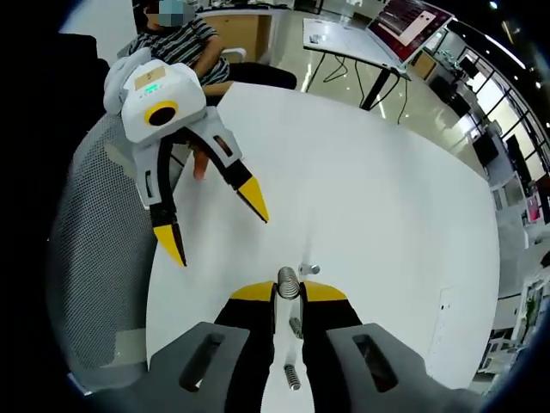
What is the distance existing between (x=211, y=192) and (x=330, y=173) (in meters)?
0.206

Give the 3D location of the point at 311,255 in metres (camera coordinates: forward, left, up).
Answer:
(0.259, -0.043, -0.076)

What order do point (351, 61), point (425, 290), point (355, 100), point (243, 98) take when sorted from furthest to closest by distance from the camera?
point (351, 61), point (355, 100), point (243, 98), point (425, 290)

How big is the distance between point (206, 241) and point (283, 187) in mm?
147

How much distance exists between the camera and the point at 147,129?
9.6cm

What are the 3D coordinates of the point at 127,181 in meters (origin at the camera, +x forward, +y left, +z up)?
(0.199, 0.232, 0.032)

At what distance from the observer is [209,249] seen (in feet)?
0.796

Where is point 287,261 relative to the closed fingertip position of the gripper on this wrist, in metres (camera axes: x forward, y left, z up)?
(0.126, -0.003, -0.021)

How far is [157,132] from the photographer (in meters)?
0.107

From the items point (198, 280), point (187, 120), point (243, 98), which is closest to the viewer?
point (187, 120)

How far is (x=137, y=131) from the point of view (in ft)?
0.296

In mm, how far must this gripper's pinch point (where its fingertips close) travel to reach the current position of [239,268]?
134

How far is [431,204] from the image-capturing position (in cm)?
33.0

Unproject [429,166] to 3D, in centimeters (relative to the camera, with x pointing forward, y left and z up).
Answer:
(37.7, -40.7, 10.2)

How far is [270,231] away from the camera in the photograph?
0.868 feet

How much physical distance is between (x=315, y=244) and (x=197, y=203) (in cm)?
19.4

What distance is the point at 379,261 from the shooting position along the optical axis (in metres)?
0.266

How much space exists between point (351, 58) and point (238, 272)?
48.4 centimetres

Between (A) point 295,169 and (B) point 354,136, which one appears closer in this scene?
(A) point 295,169

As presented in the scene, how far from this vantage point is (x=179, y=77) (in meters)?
0.088

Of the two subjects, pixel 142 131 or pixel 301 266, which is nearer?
pixel 142 131

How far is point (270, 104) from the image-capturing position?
36.8 centimetres

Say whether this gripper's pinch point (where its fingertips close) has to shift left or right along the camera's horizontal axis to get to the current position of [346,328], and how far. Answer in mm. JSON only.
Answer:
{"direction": "right", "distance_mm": 20}

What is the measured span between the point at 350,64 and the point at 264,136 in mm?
2897

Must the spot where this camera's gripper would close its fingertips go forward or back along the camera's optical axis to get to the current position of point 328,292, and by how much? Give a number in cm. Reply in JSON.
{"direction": "back", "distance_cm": 3.6}

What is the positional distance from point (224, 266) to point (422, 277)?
36.7 cm
